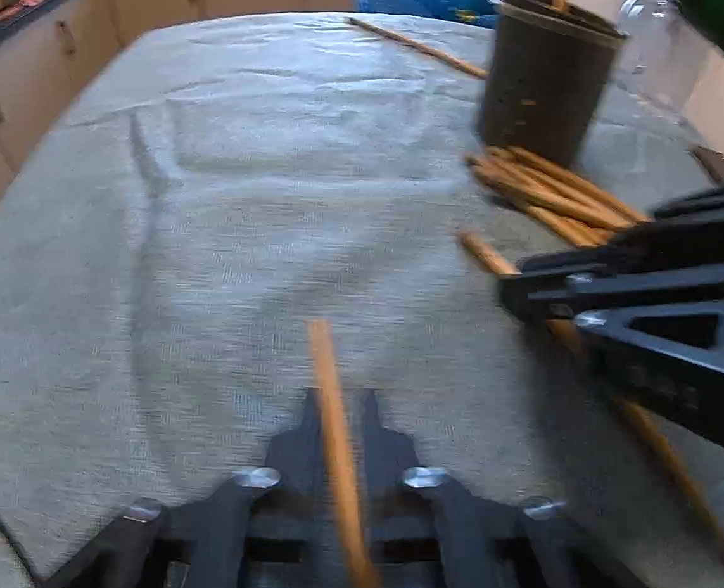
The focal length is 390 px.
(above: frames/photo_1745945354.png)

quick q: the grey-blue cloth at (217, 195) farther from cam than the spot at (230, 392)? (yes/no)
yes
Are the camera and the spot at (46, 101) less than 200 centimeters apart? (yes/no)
yes
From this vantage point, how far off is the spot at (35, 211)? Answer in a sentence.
Its depth is about 17.2 centimeters.
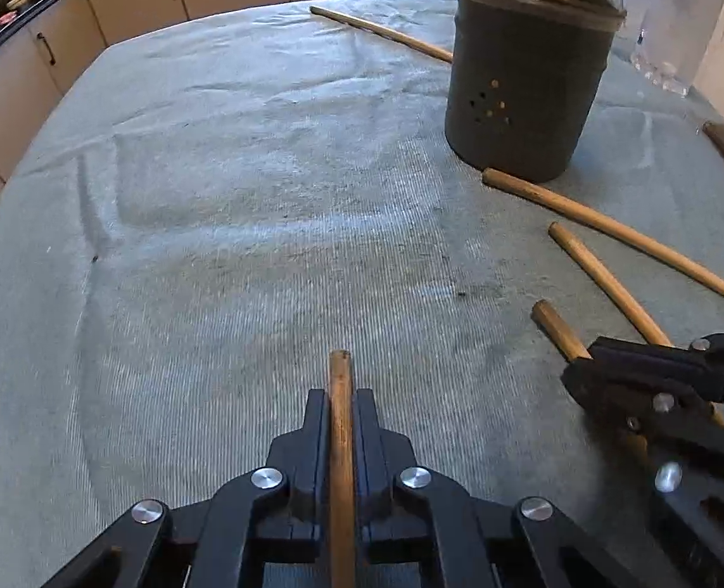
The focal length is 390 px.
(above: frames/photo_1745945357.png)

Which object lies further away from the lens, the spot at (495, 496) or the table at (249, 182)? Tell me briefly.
Looks like the table at (249, 182).
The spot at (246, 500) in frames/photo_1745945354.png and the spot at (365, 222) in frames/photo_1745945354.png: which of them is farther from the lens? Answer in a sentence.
The spot at (365, 222) in frames/photo_1745945354.png is farther.
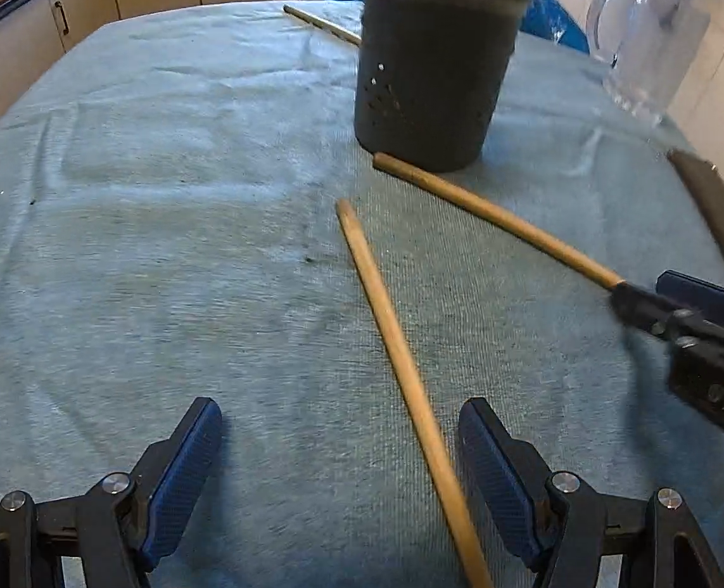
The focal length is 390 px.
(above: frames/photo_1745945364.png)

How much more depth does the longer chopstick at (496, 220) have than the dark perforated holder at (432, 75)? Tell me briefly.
Roughly 3.0 centimeters farther from the camera.
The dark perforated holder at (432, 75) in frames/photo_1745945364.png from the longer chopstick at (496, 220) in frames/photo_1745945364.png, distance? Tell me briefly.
7.5 centimeters
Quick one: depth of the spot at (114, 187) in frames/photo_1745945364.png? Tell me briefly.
Around 17.3 centimeters.
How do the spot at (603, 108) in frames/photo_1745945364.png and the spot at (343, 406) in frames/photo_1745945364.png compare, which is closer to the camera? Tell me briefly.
The spot at (343, 406) in frames/photo_1745945364.png.
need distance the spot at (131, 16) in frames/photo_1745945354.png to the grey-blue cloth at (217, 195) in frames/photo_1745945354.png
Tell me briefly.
Best guess: 147.9 centimeters.
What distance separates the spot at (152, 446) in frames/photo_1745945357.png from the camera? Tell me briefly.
12.2 centimeters.
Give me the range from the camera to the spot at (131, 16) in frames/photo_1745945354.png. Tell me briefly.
97.8 centimeters, roughly.
